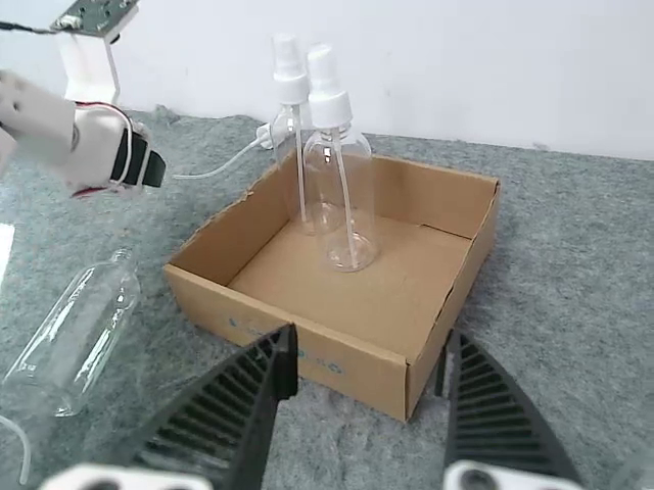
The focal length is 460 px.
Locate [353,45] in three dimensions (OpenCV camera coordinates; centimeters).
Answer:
(2.0, -23.2, 53.2)

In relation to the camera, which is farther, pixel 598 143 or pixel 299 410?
pixel 598 143

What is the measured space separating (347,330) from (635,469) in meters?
0.200

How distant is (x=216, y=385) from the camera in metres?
0.097

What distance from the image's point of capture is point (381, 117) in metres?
0.586

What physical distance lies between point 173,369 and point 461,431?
0.295 m

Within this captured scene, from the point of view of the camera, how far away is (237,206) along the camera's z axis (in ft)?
1.288

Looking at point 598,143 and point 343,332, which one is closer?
point 343,332

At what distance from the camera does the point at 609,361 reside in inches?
12.06

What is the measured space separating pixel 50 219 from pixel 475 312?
0.454 meters

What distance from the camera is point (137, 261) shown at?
17.26 inches

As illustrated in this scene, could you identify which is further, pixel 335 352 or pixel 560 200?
pixel 560 200

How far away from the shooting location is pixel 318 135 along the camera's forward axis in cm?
34.8

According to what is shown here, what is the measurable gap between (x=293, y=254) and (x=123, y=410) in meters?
0.188

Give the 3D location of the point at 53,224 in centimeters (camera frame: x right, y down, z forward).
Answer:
(-30.6, -2.4, 50.1)

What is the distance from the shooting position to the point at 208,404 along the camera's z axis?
92 mm

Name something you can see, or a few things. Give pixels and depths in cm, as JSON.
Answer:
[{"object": "uncapped bottle", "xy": [77, 327], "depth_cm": 38.3}]

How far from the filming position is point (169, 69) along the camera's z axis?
65.0 centimetres
